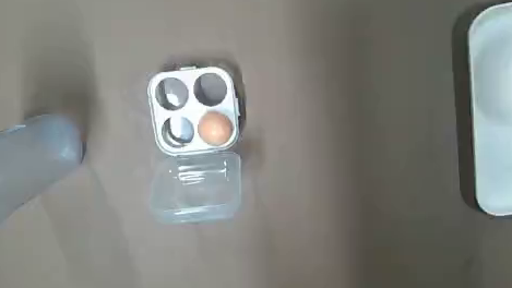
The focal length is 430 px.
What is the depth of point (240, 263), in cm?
59.4
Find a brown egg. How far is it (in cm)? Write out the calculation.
Position in the image: (215, 129)
Opposite edges: (200, 121), (229, 136)
Apparent size = √((229 - 200)² + (136 - 121)²) = 33 px
Real size ≈ 3.8 cm
Depth = focal length · real size / apparent size = 430 · 3.8 / 33 = 49.5 cm
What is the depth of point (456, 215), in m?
0.56
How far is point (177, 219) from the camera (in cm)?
45.1
